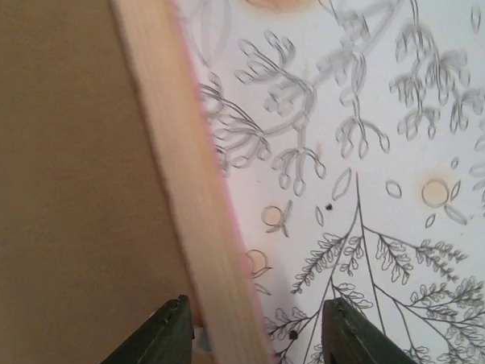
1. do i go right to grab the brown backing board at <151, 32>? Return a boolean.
false
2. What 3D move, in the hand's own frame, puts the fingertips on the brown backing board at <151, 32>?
1.3 inches left, 2.8 inches up, 1.7 inches forward
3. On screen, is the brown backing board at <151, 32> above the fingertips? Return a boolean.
true
